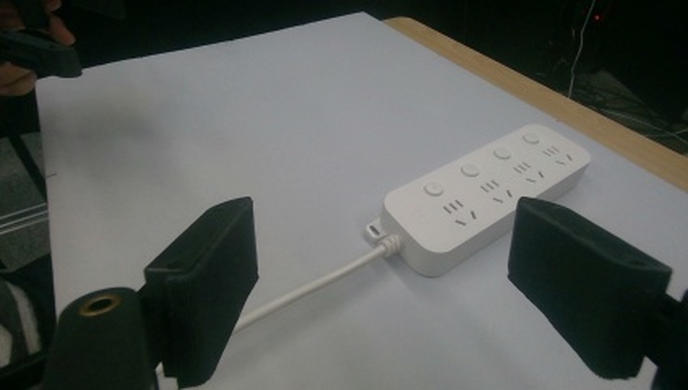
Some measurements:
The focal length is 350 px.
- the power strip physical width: 7.1 centimetres
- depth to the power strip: 26.6 centimetres
